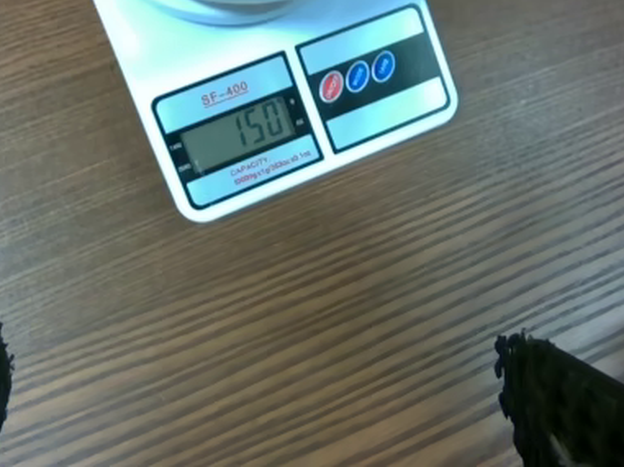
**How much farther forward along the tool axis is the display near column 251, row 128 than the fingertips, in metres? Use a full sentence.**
Moving straight along its axis, the tool tip reaches the level of the display near column 251, row 128 after 0.164 metres.

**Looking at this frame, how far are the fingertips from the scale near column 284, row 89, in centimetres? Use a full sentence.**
Measured from the fingertips, the scale near column 284, row 89 is 17.5 centimetres away.

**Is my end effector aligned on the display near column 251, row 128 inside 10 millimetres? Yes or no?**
No

